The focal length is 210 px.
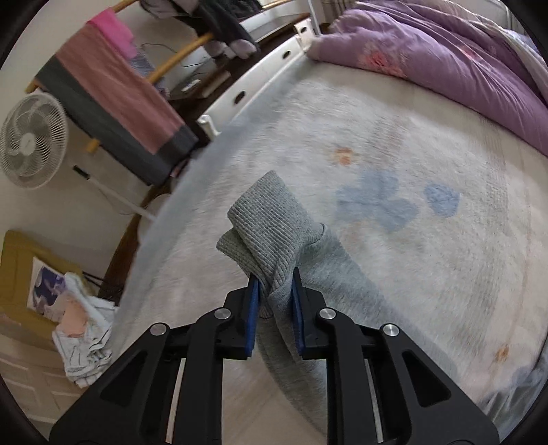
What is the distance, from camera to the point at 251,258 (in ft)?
0.383

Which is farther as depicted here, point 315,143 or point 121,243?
point 121,243

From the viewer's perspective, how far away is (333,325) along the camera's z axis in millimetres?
69

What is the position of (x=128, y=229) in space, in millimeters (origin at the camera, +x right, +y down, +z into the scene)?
(-1065, 44, 1278)

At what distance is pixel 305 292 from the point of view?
9.2cm

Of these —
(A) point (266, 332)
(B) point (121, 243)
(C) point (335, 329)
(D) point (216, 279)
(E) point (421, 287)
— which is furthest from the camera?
(B) point (121, 243)

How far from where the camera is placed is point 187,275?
318mm

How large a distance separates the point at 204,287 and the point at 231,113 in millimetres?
913

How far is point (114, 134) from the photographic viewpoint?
2.196ft

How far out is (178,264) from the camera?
0.332 meters

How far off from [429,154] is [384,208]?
136mm

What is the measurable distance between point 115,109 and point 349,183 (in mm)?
954

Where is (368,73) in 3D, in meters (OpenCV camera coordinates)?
(0.218, -0.348, 0.363)

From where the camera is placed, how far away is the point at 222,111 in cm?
90.6

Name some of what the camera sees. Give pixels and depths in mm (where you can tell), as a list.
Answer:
- fan (33, 140)
- grey sleeve cuff (264, 223): 120 mm
- pale floral bedspread (394, 144): 285 mm
- purple quilt (445, 62)
- bed (377, 154): 288 mm

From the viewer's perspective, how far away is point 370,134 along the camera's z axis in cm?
30.5

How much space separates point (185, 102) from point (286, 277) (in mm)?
1140

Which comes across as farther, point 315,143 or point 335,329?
point 315,143
